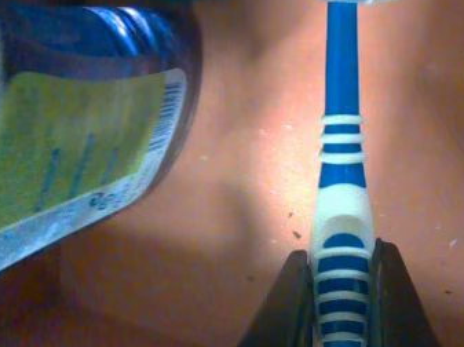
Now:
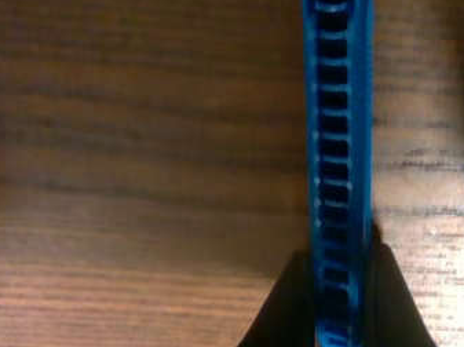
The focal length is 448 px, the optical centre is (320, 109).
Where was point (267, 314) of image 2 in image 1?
on the gripper
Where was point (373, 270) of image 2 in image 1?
on the gripper
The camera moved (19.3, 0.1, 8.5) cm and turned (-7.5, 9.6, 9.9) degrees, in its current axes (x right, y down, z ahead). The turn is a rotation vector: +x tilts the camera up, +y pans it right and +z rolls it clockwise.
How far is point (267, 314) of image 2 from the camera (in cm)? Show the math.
Same point in image 1: it moves with the camera, so can't triangulate
Depth by eye: about 6.6 cm
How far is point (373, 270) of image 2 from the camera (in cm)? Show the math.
Same point in image 1: it moves with the camera, so can't triangulate
Depth by eye: about 8.1 cm
